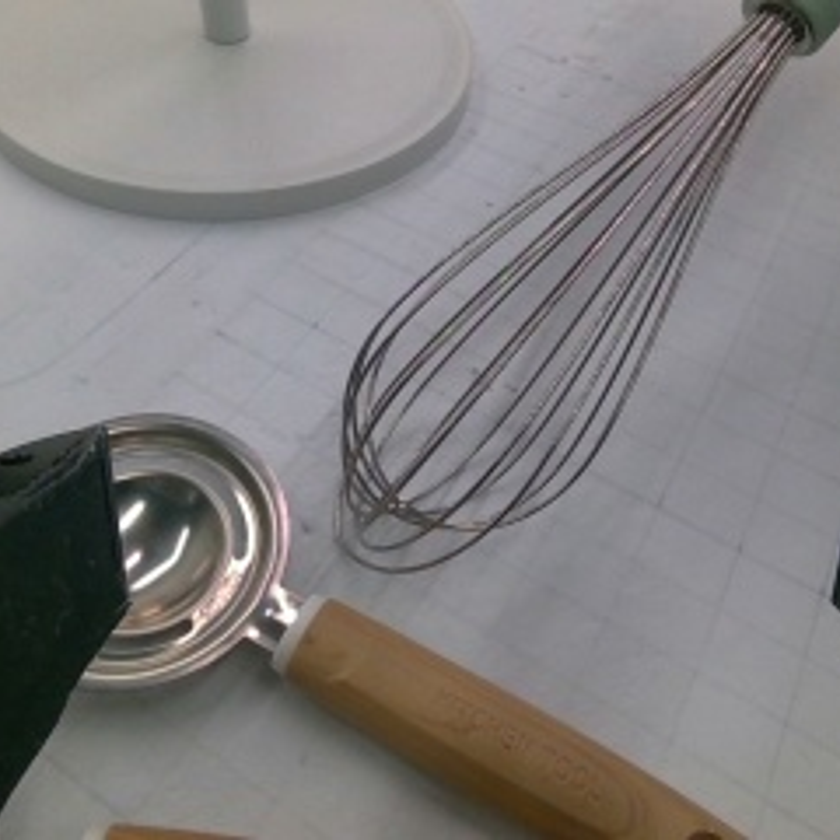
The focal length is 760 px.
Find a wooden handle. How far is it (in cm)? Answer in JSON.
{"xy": [484, 719], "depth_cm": 16.2}
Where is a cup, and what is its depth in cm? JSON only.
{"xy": [176, 540], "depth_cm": 18.8}
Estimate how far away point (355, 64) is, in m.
0.313
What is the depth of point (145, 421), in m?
0.204
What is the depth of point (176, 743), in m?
0.172
